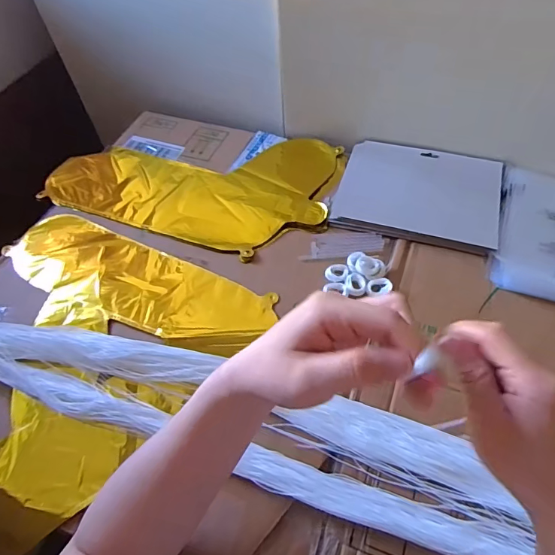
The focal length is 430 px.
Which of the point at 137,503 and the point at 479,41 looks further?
the point at 479,41

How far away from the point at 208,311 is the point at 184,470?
0.757 ft

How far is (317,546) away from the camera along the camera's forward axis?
376 millimetres

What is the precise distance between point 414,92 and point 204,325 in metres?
0.47

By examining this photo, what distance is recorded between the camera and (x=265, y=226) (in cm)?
56.6

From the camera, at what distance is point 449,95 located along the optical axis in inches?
25.53

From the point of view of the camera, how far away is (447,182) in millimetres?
600

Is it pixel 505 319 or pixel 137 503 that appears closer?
pixel 137 503

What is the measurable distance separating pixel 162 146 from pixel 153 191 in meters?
0.11

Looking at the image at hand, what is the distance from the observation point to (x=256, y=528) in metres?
0.39

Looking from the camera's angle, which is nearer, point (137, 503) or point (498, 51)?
point (137, 503)

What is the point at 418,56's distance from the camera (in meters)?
0.63

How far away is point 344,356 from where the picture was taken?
0.710 ft

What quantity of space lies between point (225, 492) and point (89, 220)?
0.40 meters

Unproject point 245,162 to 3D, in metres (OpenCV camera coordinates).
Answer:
(-0.049, -0.174, 0.656)

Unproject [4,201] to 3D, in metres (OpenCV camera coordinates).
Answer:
(-0.641, -0.177, 1.011)

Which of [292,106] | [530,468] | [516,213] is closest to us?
[530,468]

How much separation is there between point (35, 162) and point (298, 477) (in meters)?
1.00

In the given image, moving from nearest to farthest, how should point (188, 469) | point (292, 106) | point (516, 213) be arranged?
point (188, 469) → point (516, 213) → point (292, 106)

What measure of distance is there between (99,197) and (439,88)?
53.0cm

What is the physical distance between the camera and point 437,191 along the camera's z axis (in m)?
0.59

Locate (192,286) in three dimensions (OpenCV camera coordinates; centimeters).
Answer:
(-10.2, 1.1, 52.2)

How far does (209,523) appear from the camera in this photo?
39.3 cm
